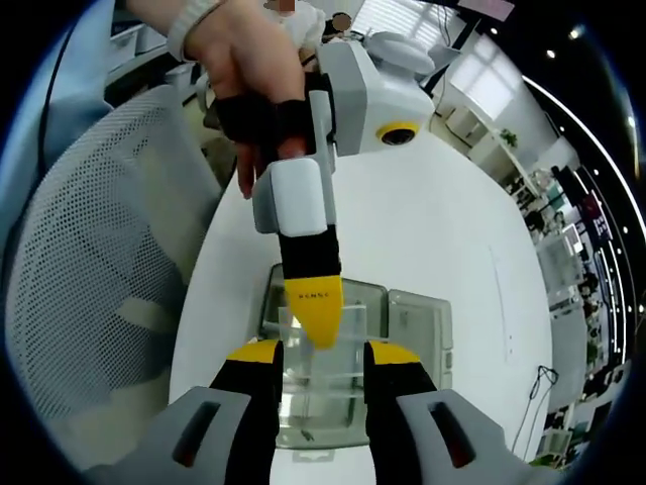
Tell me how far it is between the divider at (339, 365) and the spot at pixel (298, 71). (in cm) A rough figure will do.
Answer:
24 cm or so.
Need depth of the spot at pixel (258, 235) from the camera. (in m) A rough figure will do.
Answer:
0.24 m.
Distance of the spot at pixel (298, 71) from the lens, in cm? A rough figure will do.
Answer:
About 8 cm from the camera.
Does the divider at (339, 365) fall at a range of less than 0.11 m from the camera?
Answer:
No
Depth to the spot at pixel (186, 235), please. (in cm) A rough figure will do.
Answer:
21 cm.
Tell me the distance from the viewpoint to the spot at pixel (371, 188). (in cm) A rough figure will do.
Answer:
Estimated at 34 cm.
